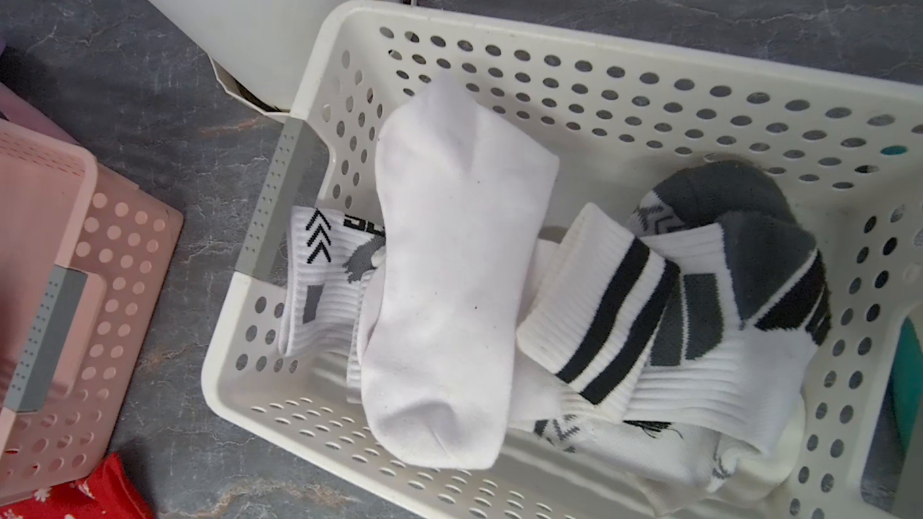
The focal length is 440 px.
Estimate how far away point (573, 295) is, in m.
0.19
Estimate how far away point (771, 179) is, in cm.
21.5
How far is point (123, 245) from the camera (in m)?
0.28
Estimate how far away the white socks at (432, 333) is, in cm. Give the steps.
Real size ≈ 16.3 cm
Endpoints: (407, 463), (478, 103)
Size in the image = √((478 − 407)² + (463 − 103)²) = 367 px
Distance from the camera = focal length × real size / size in the image = 440 × 16.3 / 367 = 19.5 cm
